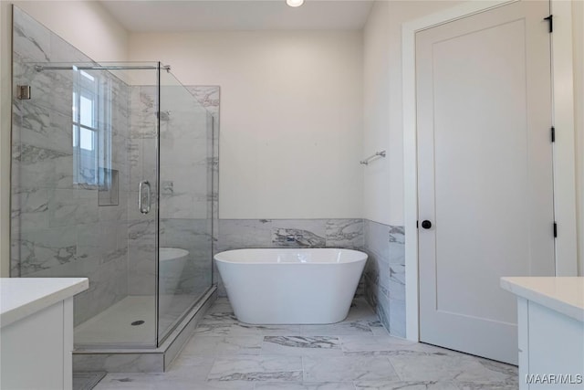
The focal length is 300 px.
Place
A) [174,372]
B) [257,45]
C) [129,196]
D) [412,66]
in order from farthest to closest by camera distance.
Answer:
[257,45]
[129,196]
[412,66]
[174,372]

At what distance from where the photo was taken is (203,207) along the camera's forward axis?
301cm

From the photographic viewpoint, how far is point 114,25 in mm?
2885

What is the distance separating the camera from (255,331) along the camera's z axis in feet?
7.69

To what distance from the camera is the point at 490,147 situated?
6.24 ft

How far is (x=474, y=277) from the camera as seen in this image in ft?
6.39

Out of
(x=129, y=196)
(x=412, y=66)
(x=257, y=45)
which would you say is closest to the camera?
(x=412, y=66)

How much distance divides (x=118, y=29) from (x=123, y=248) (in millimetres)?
2111

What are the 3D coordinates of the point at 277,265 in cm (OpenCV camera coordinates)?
(-11, 55, 235)

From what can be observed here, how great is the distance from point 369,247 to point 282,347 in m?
1.26

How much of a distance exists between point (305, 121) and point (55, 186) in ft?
7.14

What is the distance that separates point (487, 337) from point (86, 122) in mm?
3212

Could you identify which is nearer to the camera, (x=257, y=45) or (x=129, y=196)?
(x=129, y=196)

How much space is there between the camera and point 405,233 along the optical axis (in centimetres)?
213

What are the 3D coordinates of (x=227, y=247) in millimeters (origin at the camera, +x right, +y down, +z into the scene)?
(-664, 537, 3125)

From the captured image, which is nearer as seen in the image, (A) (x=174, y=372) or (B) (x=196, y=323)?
(A) (x=174, y=372)

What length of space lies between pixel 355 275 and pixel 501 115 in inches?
59.0

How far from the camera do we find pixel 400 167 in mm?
2174

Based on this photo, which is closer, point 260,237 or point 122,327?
point 122,327

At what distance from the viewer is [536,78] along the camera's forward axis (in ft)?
5.85

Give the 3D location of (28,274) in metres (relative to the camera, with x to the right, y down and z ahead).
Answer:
(-1.62, 0.49, 1.87)

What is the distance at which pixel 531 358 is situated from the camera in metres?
0.78

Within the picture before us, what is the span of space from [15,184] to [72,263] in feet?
2.36
